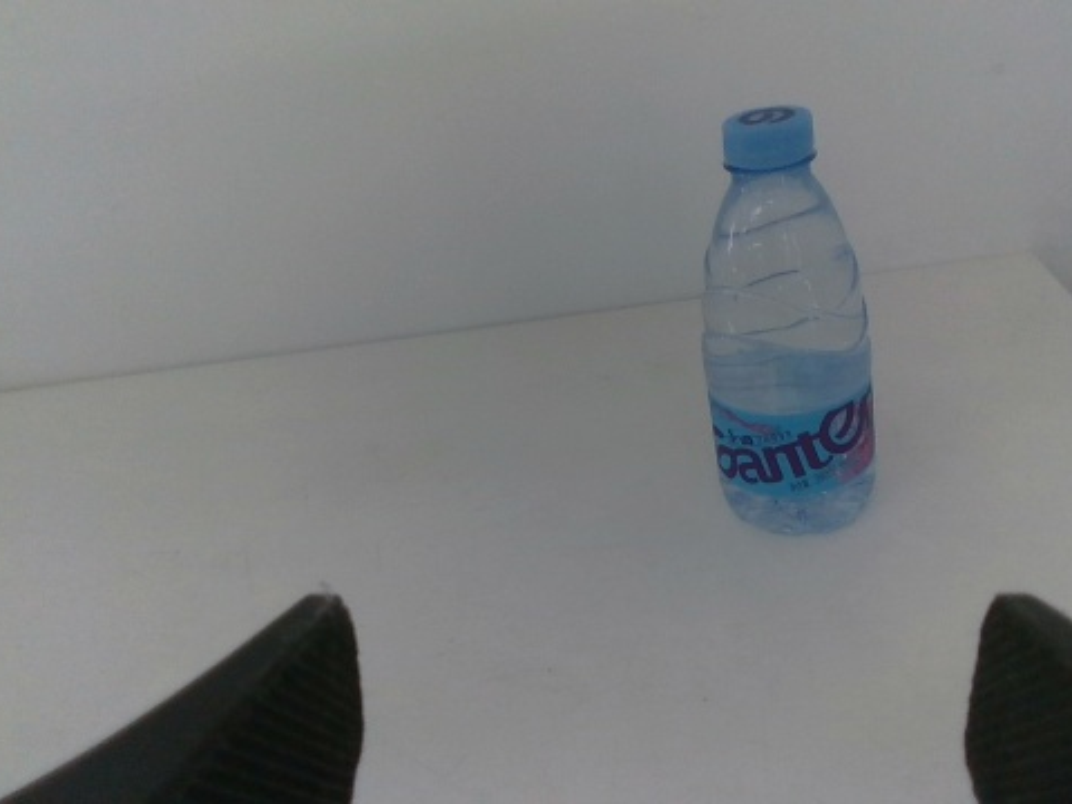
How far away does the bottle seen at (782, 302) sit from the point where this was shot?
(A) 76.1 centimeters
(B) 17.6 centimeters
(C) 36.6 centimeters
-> C
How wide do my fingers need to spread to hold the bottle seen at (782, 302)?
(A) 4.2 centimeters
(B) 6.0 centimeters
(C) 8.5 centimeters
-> B
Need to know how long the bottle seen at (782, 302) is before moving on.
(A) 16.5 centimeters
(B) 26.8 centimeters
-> A
